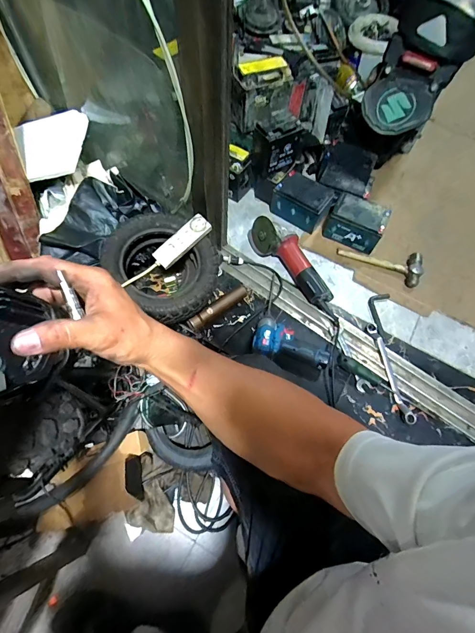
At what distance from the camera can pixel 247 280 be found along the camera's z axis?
94.1cm

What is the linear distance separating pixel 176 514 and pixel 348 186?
969 millimetres

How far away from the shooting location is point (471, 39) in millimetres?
826

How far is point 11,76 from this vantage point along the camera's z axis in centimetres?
86.3

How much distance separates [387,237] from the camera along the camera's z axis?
1174 millimetres

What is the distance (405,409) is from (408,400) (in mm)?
29

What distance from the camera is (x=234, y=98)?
880mm

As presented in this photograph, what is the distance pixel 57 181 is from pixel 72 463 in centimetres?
70.8

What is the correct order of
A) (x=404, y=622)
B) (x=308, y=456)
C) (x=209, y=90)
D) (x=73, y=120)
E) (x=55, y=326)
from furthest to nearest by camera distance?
(x=73, y=120) > (x=209, y=90) > (x=308, y=456) > (x=55, y=326) > (x=404, y=622)

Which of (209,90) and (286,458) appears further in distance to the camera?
(209,90)

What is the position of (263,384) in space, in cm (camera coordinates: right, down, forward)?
(2.9, 7.5, 37.8)

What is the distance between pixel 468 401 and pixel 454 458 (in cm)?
69.0

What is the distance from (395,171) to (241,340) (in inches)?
32.30

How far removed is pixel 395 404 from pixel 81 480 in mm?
740

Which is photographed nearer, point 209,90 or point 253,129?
point 209,90

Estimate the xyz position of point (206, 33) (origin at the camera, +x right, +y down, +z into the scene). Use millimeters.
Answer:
(-46, -415, 500)

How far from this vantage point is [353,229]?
96.8 centimetres

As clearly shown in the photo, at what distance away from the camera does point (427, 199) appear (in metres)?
1.120

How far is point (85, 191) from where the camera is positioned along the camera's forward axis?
0.797 m

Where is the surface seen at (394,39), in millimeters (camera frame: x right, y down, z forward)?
(431, -761, 937)

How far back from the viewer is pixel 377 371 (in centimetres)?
85.1

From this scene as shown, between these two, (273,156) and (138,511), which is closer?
(138,511)

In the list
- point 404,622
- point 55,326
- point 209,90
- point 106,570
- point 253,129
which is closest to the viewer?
point 404,622
